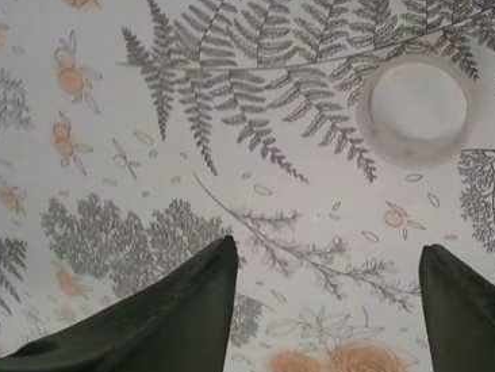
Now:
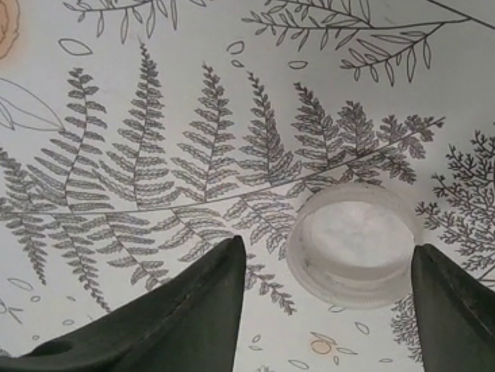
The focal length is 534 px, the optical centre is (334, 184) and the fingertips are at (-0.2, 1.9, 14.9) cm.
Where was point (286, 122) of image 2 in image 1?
out of view
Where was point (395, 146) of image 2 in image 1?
[486, 14]
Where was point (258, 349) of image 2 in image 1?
[336, 218]
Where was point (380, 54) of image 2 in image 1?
out of view
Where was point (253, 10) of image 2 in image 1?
out of view
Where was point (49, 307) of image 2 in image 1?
[162, 163]
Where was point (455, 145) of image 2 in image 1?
out of view
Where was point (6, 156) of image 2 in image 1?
[158, 11]
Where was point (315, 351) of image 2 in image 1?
[387, 222]
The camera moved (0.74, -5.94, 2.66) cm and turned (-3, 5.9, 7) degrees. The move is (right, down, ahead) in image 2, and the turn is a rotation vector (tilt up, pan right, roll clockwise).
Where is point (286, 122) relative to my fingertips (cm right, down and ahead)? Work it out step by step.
In image 1: out of view, so can't triangulate
Depth by eye ~ 15.0 cm
Right of the camera = (x - centre x) * depth / focal length = (286 - 334) * 15.0 / 534 = -1.3 cm
Down from the camera = (y - centre y) * depth / focal length = (122 - 184) * 15.0 / 534 = -1.7 cm
Offset = (right, down, depth) - fingertips = (-1.3, -1.7, 15.0) - (-0.2, 1.9, 14.9) = (-1.1, -3.6, 0.1) cm
If I closed now, would that point be between the fingertips? no
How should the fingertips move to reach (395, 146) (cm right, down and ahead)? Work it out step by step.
In image 1: (486, 14)
Lens distortion: small
Without the rotation = (486, 14) rotated by (3, -5.9, -7) degrees = (407, -27)
Disparity in y = -27 - 146 = -173 px
Pixels from centre = -27 - 184 = -211 px
Depth = (focal length * move down - pixels from centre * move ahead) / disparity = (534 * (-5.94) - (-211) * 2.66) / (-173) = (-3171.96 - (-561.26)) / (-173) = -2610.7 / (-173) = 15.1 cm
Right of the camera = (x - centre x) * depth / focal length = (395 - 334) * 15.1 / 534 = 1.7 cm
Down from the camera = (y - centre y) * depth / focal length = (146 - 184) * 15.1 / 534 = -1.1 cm
Offset = (right, down, depth) - fingertips = (1.7, -1.1, 15.1) - (-0.2, 1.9, 14.9) = (1.9, -3.0, 0.2) cm
If I closed now, would that point be between the fingertips? no
